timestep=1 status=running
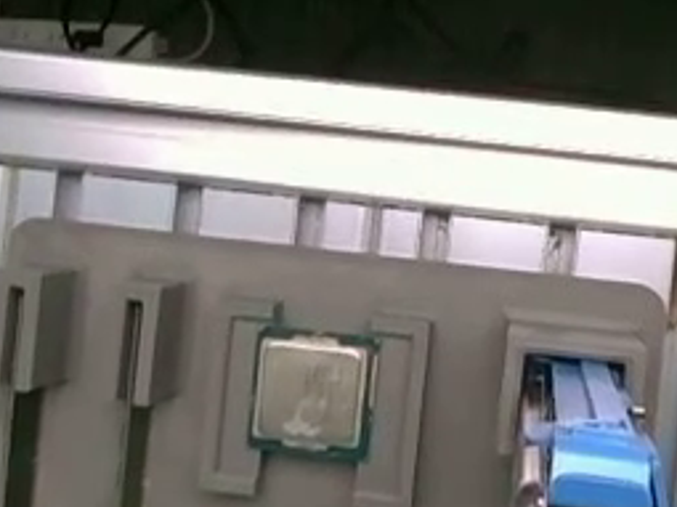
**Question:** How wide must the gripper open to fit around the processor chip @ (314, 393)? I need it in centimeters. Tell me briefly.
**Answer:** The breadth of the processor chip @ (314, 393) is about 3.5 centimetres.

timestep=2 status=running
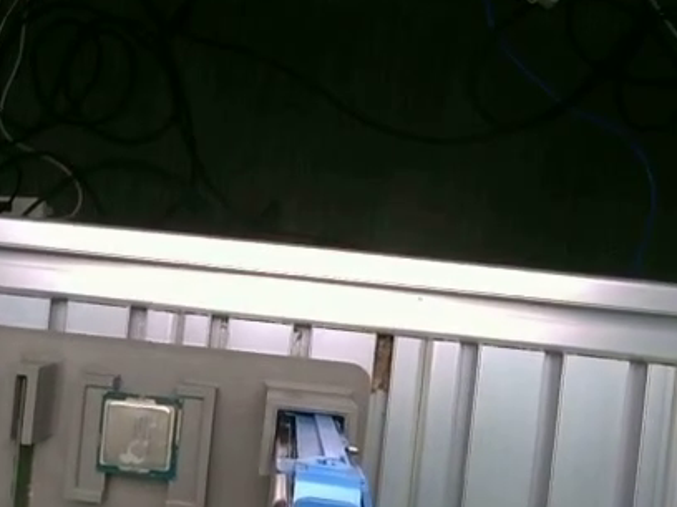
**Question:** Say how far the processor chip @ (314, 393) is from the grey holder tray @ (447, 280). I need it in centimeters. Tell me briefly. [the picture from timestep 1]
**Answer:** Straight-line distance, the processor chip @ (314, 393) to the grey holder tray @ (447, 280): 5.2 centimetres.

